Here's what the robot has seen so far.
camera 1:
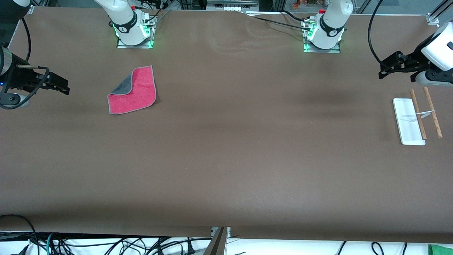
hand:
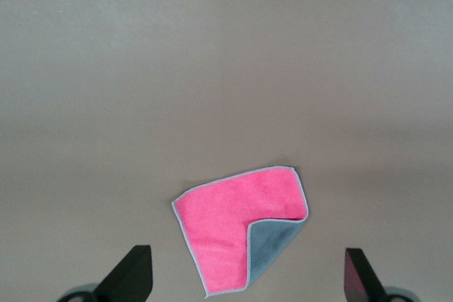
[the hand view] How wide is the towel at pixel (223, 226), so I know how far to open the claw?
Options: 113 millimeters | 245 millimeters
245 millimeters

